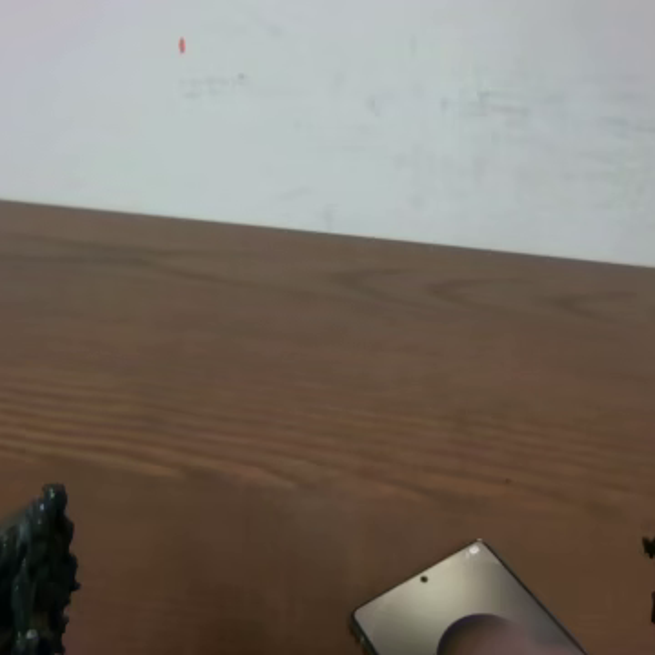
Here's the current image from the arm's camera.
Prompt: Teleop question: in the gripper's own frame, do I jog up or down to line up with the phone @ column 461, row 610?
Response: down

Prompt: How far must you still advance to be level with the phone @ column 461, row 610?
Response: 0.105m

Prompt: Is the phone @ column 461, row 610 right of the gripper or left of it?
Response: right

